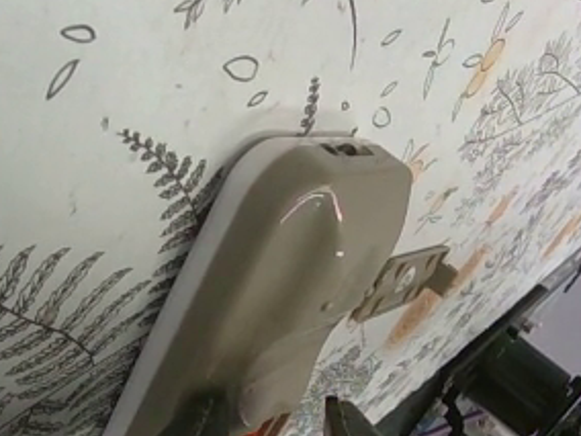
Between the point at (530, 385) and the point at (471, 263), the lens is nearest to the point at (471, 263).
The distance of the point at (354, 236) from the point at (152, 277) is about 3.8 cm.
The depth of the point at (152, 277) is 13.5 cm.
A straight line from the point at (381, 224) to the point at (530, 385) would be 46.2 cm long.
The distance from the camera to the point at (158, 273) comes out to 13.6 cm.
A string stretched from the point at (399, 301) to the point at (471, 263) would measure 8.3 cm.
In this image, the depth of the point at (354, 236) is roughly 14.8 cm.
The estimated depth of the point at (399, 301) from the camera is 28.2 cm.
